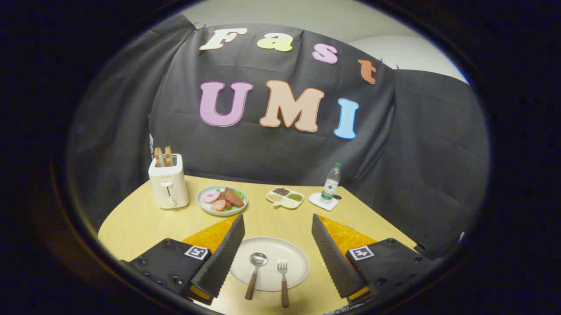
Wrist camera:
Operator: The small square black-and-white marker at pixel (197,251) vs the spot at (273,165), which is nearer the lens? Reply in plain English.
Robot: The small square black-and-white marker at pixel (197,251) is nearer.
Operator: Any idea how far the spot at (388,77) is from the small square black-and-white marker at pixel (197,251)? No need to be exact. Reply in plain English.
Robot: That's roughly 1607 millimetres.
Operator: In this picture, how far from the camera is the spot at (353,97)? No need to be exact. Reply in plain English.
Robot: Looks like 844 millimetres.
Operator: What is the true 3D distance from the spot at (284,160) to the spot at (353,97)? No need to be exact. Reply in plain English.
Robot: Approximately 723 millimetres.
Operator: What's the camera's distance to the spot at (388,77)? No need to be exact. Reply in plain English.
Robot: That's 818 millimetres.
Operator: What's the distance from my viewpoint to the spot at (353,181)? No need to be exact. Reply in plain English.
Robot: Roughly 1056 millimetres from the viewpoint.
Operator: What distance is the spot at (315,157) from the camera at? No need to be exact. Reply in plain English.
Robot: Around 931 millimetres.
